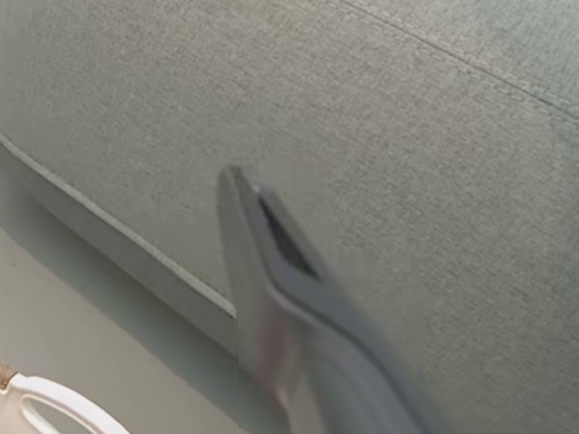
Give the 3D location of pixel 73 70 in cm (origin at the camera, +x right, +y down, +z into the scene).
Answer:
(-13.9, -9.8, 43.5)

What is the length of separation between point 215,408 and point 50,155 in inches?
9.18

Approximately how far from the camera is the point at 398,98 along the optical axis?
0.38m

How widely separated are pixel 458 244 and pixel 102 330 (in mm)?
294

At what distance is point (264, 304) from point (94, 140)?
38.8cm

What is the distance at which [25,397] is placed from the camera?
33.9 centimetres

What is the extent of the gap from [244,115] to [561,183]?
0.15m

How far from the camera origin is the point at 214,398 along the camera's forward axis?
1.826 feet

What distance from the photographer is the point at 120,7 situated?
15.90 inches

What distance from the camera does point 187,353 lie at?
57.4cm

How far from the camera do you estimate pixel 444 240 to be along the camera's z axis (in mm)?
390

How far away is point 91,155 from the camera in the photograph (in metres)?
0.46

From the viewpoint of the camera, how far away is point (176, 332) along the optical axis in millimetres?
583

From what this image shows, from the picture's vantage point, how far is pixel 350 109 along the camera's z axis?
381 mm

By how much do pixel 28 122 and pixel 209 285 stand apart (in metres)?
0.18

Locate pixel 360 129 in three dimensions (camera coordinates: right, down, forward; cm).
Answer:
(3.5, -4.7, 38.2)

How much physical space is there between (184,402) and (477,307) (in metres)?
0.24

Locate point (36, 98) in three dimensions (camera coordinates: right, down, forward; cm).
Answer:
(-17.5, -8.5, 46.3)
